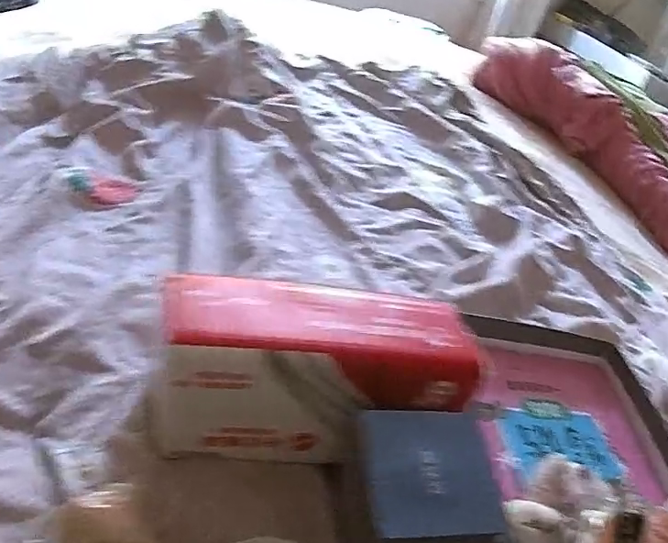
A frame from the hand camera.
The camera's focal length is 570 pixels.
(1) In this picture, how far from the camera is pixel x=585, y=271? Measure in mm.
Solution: 658 millimeters.
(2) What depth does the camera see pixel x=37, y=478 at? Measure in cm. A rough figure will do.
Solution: 24 centimeters.
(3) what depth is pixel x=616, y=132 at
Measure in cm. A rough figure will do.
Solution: 107 centimeters.
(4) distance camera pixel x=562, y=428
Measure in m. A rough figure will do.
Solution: 0.40 meters.
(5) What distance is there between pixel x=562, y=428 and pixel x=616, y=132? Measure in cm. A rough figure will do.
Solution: 90 centimeters.
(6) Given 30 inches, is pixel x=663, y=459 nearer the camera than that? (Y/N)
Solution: Y.
